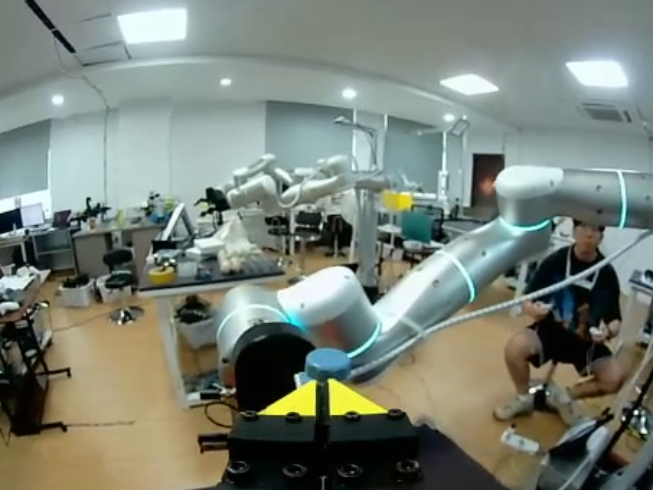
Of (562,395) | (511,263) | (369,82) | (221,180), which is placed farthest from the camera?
(221,180)

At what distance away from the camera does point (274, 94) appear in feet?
14.001

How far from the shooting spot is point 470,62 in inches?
104.64

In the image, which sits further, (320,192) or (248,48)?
(248,48)

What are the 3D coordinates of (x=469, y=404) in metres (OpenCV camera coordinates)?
(0.863, 0.934, 1.507)

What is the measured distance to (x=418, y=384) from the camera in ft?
5.692

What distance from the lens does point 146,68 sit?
8.187 feet

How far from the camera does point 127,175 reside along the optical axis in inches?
149.23

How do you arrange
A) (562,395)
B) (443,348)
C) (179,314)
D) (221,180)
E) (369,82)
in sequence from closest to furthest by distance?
(562,395) → (179,314) → (443,348) → (369,82) → (221,180)

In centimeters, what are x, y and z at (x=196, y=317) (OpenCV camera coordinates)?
(-92.8, 51.0, 200.6)

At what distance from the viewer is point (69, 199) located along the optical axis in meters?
3.463

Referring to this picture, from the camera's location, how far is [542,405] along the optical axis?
135.4 cm

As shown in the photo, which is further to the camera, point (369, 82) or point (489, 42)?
point (369, 82)

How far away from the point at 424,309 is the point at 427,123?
21.324ft

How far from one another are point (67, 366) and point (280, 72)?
3707 mm

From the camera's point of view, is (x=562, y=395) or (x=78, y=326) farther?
(x=78, y=326)

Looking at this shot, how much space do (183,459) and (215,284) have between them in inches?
34.00

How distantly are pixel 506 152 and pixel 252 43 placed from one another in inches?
211.32

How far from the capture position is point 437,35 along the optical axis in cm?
219.9

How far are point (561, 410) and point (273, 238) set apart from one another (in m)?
4.474

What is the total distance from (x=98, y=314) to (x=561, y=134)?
7.424 meters

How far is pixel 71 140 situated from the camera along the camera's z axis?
10.817ft

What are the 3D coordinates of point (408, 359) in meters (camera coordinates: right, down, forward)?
(0.589, 0.807, 2.014)
